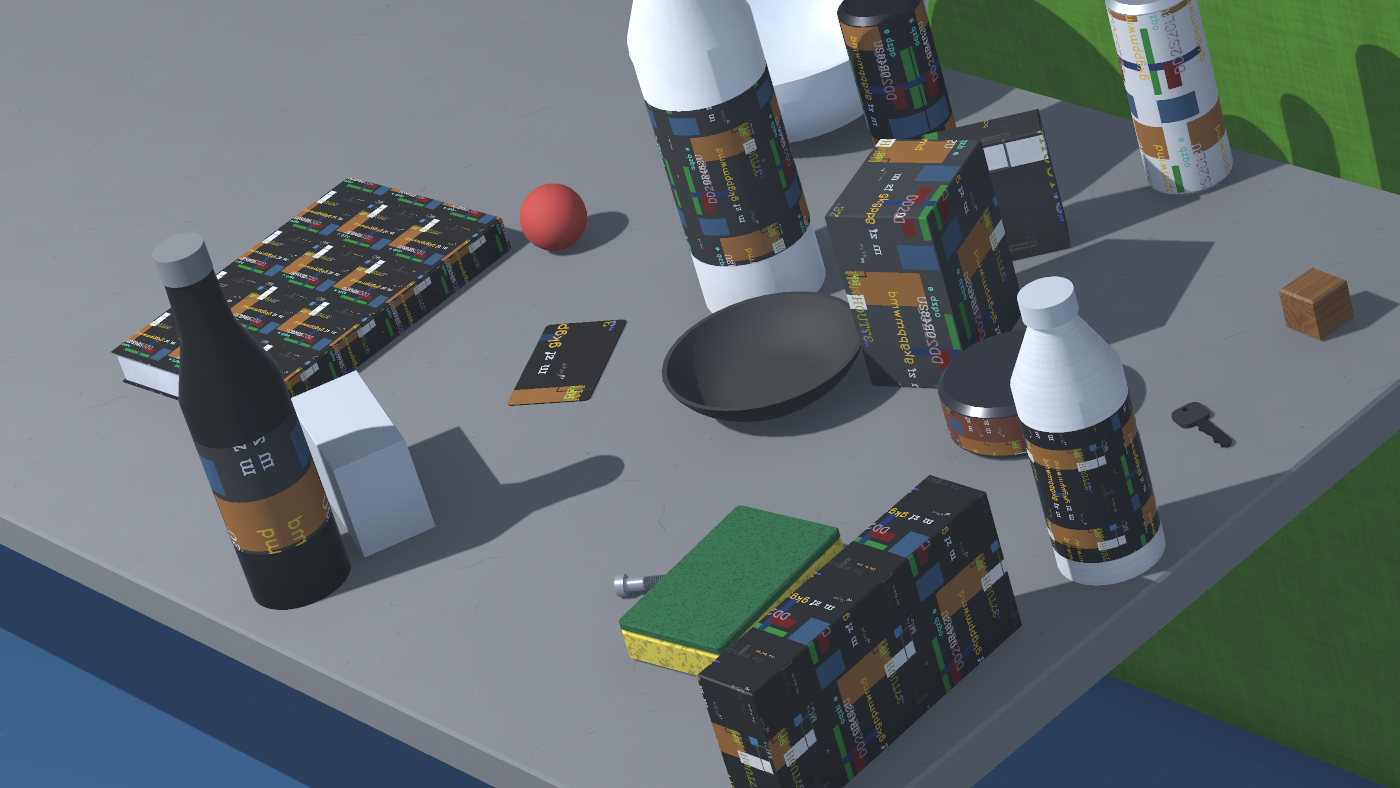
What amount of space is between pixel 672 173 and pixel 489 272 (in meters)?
0.212

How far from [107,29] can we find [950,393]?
99.3cm

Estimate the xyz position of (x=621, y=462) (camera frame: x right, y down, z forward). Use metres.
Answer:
(-0.046, 0.040, 2.608)

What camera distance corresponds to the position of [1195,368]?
253.6 cm

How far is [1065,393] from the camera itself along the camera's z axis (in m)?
2.322

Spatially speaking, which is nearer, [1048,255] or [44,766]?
[1048,255]

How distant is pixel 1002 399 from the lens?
2.495 m

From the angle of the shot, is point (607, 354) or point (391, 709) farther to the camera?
point (607, 354)

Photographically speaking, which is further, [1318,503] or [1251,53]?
[1318,503]

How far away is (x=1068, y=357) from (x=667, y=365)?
375 mm

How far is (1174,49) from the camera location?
2637mm

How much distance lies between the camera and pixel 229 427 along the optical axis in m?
2.501

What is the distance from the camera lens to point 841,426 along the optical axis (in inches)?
101.57

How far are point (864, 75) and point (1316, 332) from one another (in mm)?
357

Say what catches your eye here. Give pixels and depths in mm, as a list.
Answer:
- book (335,284): 2823 mm
- block (363,464): 2565 mm

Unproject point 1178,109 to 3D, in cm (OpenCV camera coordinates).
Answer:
(28.5, -16.9, 265.7)

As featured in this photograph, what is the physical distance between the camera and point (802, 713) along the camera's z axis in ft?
7.414

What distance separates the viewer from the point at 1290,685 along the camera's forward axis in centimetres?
316.9
